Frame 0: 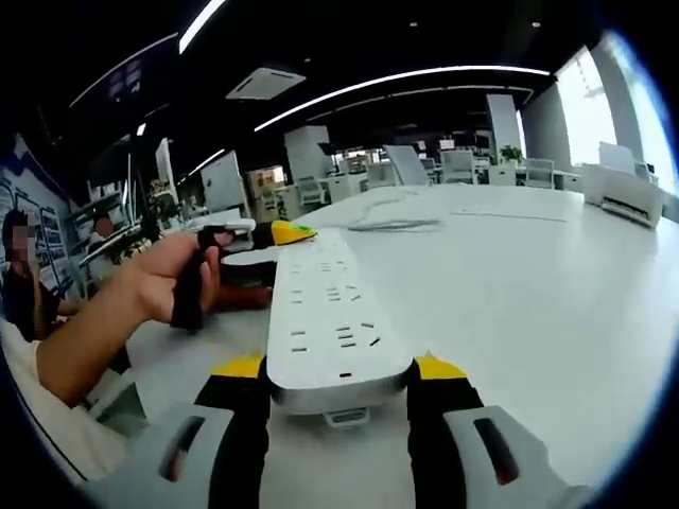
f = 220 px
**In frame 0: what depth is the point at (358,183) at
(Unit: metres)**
3.71

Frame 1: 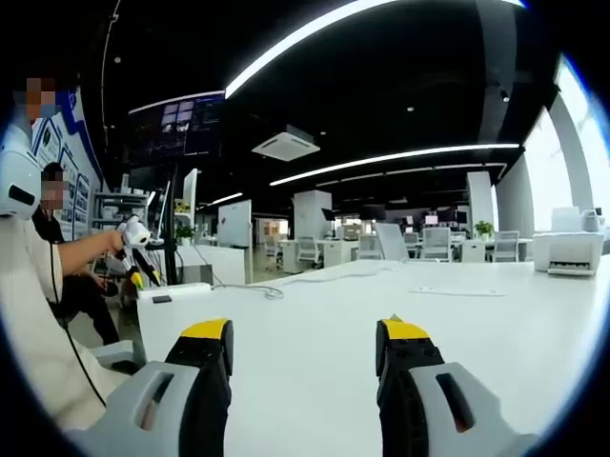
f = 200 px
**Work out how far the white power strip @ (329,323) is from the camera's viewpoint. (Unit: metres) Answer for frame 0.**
0.11

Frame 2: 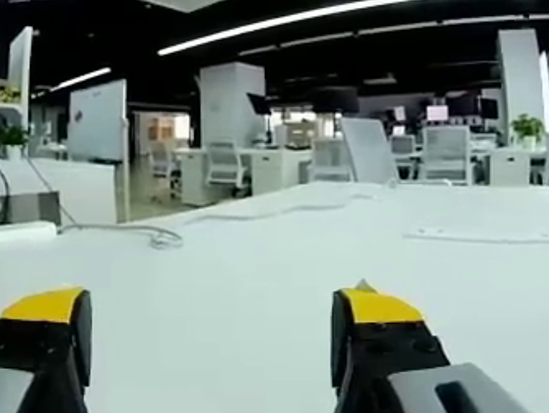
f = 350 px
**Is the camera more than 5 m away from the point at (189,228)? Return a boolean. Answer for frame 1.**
False

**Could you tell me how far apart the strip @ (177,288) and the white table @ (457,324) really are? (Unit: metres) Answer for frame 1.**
0.65

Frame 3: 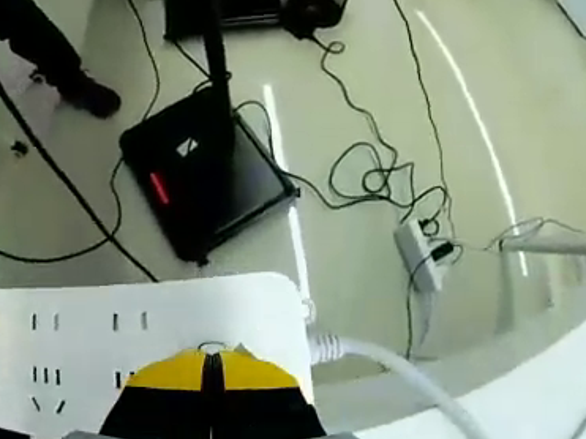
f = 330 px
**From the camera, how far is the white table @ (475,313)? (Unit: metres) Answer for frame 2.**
0.28

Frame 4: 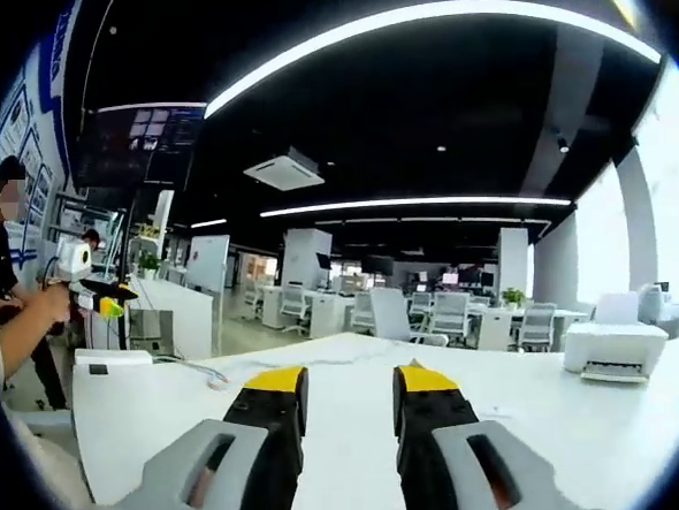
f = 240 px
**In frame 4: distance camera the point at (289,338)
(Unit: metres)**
3.70

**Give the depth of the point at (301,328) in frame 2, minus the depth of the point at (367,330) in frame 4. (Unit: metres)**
-3.53

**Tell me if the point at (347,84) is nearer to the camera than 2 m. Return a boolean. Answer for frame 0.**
False

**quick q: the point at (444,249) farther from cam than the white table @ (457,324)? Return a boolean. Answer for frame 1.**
True

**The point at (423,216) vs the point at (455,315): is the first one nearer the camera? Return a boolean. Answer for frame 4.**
False

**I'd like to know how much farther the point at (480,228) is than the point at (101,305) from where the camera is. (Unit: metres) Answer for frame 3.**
0.89

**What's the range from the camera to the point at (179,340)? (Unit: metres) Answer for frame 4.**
1.63

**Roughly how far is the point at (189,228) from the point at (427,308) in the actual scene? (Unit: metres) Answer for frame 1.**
3.26

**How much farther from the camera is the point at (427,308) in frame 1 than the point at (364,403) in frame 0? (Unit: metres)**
0.27

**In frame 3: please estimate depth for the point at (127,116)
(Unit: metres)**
0.98

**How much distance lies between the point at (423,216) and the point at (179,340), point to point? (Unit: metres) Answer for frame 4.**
4.61

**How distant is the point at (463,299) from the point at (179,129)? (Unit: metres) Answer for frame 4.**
3.14

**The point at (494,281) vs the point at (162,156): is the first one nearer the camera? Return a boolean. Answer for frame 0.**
True

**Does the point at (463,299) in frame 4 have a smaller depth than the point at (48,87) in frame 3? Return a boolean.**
False

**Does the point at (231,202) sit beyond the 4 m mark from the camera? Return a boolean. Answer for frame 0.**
False

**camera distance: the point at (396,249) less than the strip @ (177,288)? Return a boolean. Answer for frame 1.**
False

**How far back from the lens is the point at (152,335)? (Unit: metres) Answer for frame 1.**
0.22

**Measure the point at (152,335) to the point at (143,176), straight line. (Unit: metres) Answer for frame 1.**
1.25

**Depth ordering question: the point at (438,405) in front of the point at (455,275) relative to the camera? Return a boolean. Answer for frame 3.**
True

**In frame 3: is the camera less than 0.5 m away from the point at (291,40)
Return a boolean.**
False

